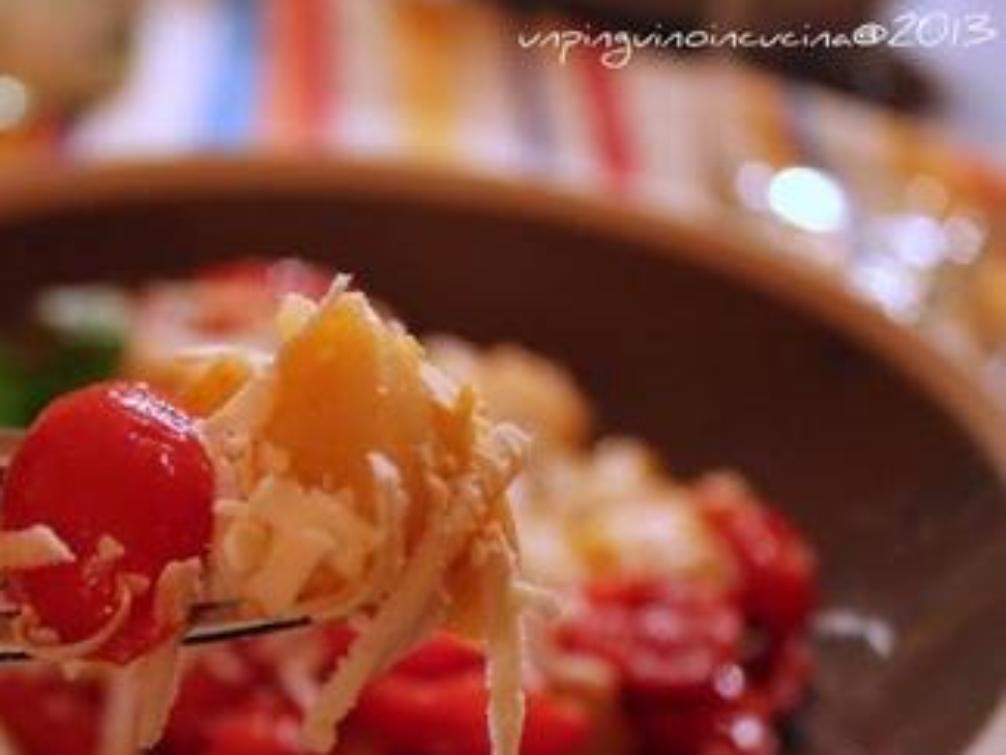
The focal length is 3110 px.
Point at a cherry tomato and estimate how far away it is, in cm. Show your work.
Pixel: (110, 507)
Edge pixels: (94, 654), (125, 383)
Size in pixels = sqrt((125 - 94)^2 + (654 - 383)^2) = 273 px
Physical size ≈ 2.6 cm
Distance from the camera = focal length * physical size / size in pixels = 3110 * 2.6 / 273 = 29.6 cm
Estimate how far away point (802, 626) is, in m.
0.408
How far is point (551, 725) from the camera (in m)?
0.374
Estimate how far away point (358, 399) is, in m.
0.299
